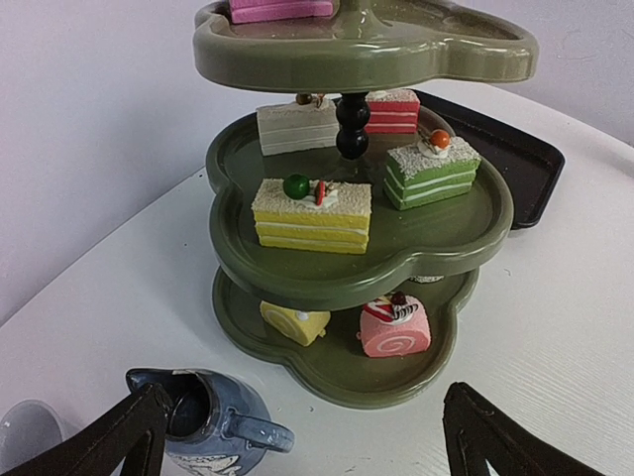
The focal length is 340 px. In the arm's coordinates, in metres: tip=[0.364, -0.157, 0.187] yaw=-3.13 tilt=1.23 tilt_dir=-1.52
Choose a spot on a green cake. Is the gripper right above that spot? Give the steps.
Green cake: pixel (423, 174)
Where the gripper would land: (331, 464)
Gap right in the picture ≈ 0.072 m
Gap up in the picture ≈ 0.140 m
Picture right, in the arm's axes = (cos(yaw), sin(yaw)) = (cos(-3.13), sin(-3.13)) = (-1.000, -0.012)
Picture up, in the arm's axes = (-sin(yaw), cos(yaw)) = (0.012, -1.000)
Move = gap right × picture right + gap up × picture up = 0.072 × (-1.000, -0.012) + 0.140 × (0.012, -1.000) = (-0.070, -0.141) m
Target = tip + move = (0.364, -0.157) + (-0.070, -0.141) = (0.294, -0.298) m
Distance to move = √((-0.070)² + (-0.141)²) = 0.157 m
Lined up (within 0.02 m)? 0.157 ≥ 0.02, so no
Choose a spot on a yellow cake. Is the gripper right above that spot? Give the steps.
Yellow cake: pixel (302, 327)
Where the gripper would land: (331, 464)
Gap right in the picture ≈ -0.019 m
Gap up in the picture ≈ 0.108 m
Picture right, in the arm's axes = (cos(yaw), sin(yaw)) = (cos(-3.13), sin(-3.13)) = (-1.000, -0.012)
Picture up, in the arm's axes = (-sin(yaw), cos(yaw)) = (0.012, -1.000)
Move = gap right × picture right + gap up × picture up = -0.019 × (-1.000, -0.012) + 0.108 × (0.012, -1.000) = (0.020, -0.108) m
Target = tip + move = (0.364, -0.157) + (0.020, -0.108) = (0.384, -0.265) m
Distance to move = √(0.020² + (-0.108)²) = 0.110 m
Lined up (within 0.02 m)? 0.110 ≥ 0.02, so no
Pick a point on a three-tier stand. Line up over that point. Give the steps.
Three-tier stand: pixel (377, 45)
Where the gripper would land: (331, 464)
Gap right in the picture ≈ 0.032 m
Gap up in the picture ≈ 0.086 m
Picture right, in the arm's axes = (cos(yaw), sin(yaw)) = (cos(-3.13), sin(-3.13)) = (-1.000, -0.012)
Picture up, in the arm's axes = (-sin(yaw), cos(yaw)) = (0.012, -1.000)
Move = gap right × picture right + gap up × picture up = 0.032 × (-1.000, -0.012) + 0.086 × (0.012, -1.000) = (-0.031, -0.086) m
Target = tip + move = (0.364, -0.157) + (-0.031, -0.086) = (0.333, -0.243) m
Distance to move = √((-0.031)² + (-0.086)²) = 0.091 m
Lined up to begin with (within 0.02 m)? 0.091 ≥ 0.02, so no
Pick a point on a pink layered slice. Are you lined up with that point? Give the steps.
Pink layered slice: pixel (394, 111)
Where the gripper would land: (331, 464)
Gap right in the picture ≈ 0.074 m
Gap up in the picture ≈ 0.242 m
Picture right, in the arm's axes = (cos(yaw), sin(yaw)) = (cos(-3.13), sin(-3.13)) = (-1.000, -0.012)
Picture up, in the arm's axes = (-sin(yaw), cos(yaw)) = (0.012, -1.000)
Move = gap right × picture right + gap up × picture up = 0.074 × (-1.000, -0.012) + 0.242 × (0.012, -1.000) = (-0.071, -0.243) m
Target = tip + move = (0.364, -0.157) + (-0.071, -0.243) = (0.293, -0.400) m
Distance to move = √((-0.071)² + (-0.243)²) = 0.253 m
Lined up (within 0.02 m)? 0.253 ≥ 0.02, so no
